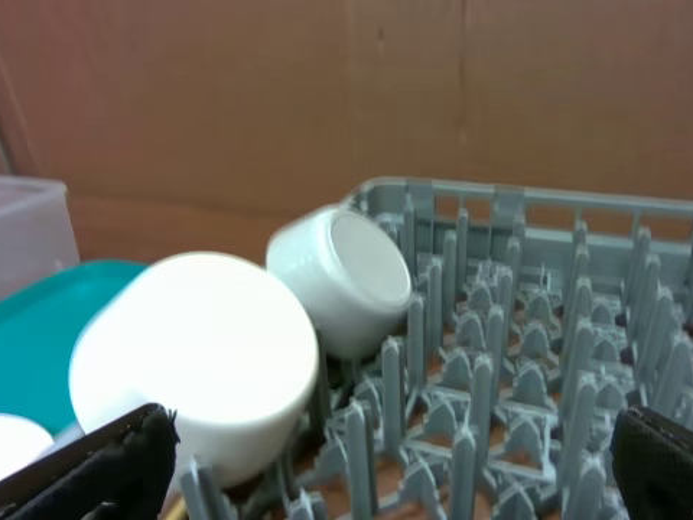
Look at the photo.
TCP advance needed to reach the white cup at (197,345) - 10.4 centimetres
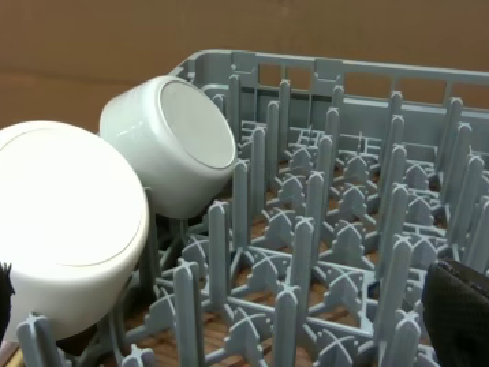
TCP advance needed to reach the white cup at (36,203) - 10.6 centimetres
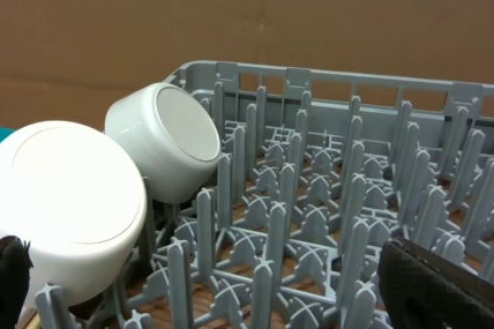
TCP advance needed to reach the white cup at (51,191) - 10.6 centimetres
